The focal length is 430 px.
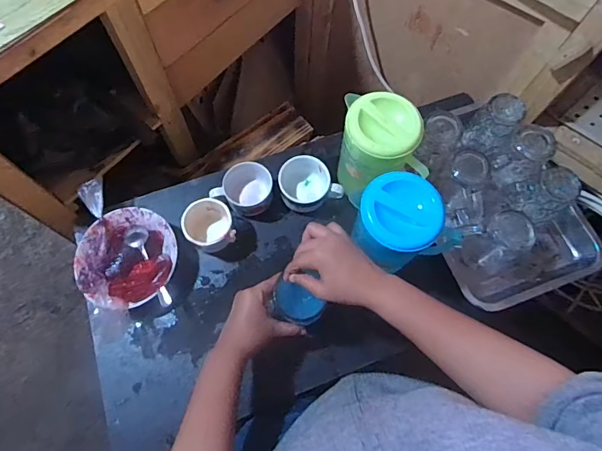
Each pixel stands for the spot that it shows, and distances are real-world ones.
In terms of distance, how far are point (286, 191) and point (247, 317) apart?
0.719ft

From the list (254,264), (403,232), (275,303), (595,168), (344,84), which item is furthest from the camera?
(344,84)

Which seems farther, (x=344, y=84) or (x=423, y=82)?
(x=344, y=84)

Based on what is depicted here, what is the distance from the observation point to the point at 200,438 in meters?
0.497

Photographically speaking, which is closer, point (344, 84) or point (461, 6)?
point (461, 6)

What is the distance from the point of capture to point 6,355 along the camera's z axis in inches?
57.12

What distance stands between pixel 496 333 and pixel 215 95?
846 millimetres

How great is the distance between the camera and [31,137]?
2.397ft

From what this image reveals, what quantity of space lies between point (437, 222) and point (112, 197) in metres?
0.752

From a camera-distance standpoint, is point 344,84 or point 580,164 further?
point 344,84

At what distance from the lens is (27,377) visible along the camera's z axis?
1443 mm

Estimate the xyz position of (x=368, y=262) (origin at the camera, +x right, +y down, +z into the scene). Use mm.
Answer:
(82, 42, 540)

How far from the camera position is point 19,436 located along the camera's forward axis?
1.410m

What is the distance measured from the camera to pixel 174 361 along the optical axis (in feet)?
2.304

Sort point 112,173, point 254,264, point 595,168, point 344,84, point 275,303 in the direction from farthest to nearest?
point 344,84 > point 112,173 > point 595,168 > point 254,264 > point 275,303

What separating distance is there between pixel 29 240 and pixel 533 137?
1.590 metres

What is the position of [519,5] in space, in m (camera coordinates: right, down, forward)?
(0.382, -0.387, 0.713)

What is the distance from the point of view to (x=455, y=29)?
848 mm

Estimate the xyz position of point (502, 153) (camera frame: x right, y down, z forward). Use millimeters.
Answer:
(347, -127, 737)

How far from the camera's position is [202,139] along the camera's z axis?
1.097m

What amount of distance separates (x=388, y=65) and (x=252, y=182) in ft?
1.713

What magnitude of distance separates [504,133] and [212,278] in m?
0.552

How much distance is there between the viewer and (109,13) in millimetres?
591
